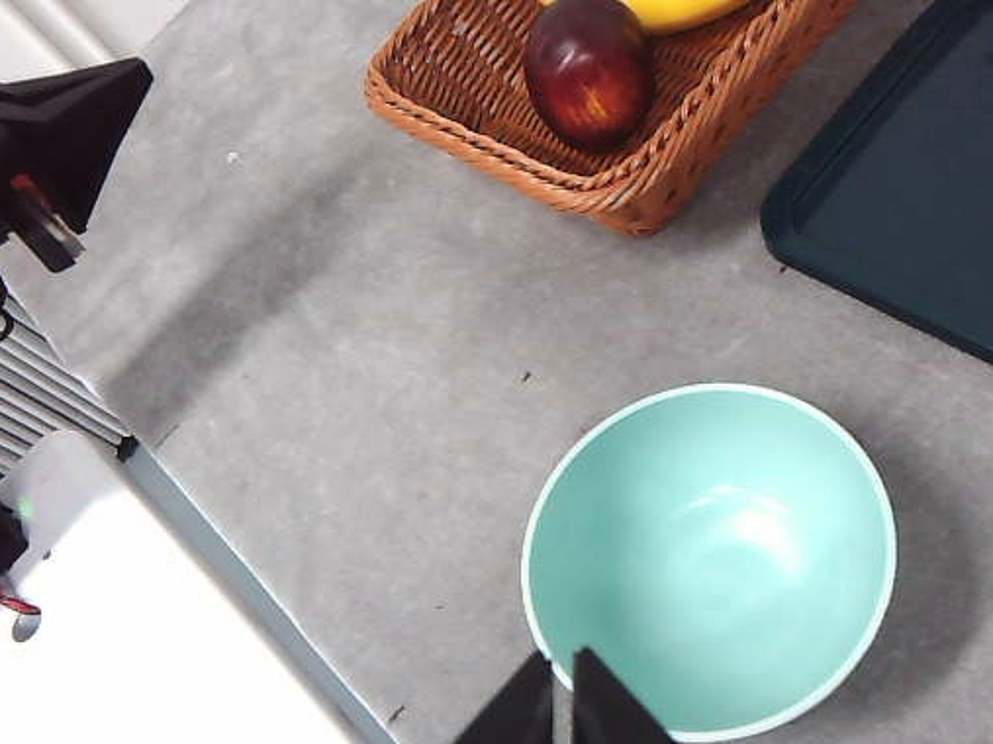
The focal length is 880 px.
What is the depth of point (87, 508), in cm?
47.4
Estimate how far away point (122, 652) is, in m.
0.422
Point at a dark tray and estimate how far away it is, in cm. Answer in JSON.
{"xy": [980, 196], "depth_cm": 35.4}
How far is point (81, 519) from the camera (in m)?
0.472
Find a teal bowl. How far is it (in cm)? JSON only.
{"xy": [709, 537], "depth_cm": 33.7}
